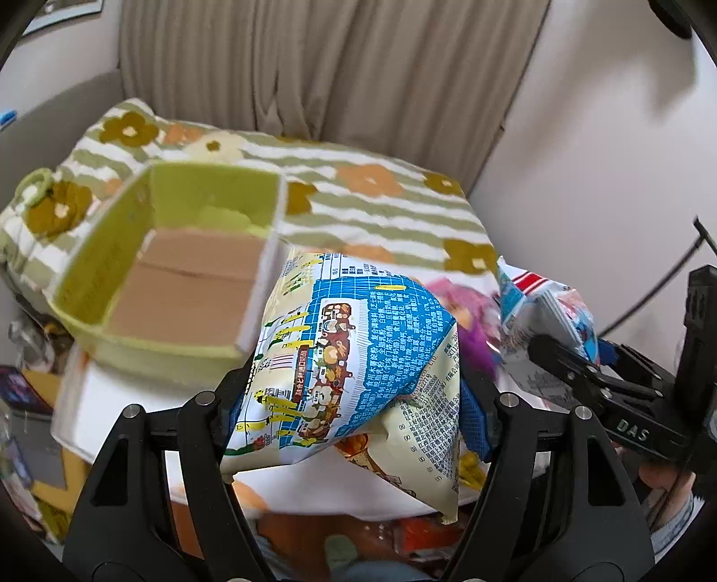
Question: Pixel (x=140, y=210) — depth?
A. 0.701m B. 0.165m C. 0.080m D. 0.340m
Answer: D.

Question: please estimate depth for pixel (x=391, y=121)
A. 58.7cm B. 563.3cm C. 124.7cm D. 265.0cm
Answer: C.

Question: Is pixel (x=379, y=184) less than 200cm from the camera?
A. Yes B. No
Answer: A.

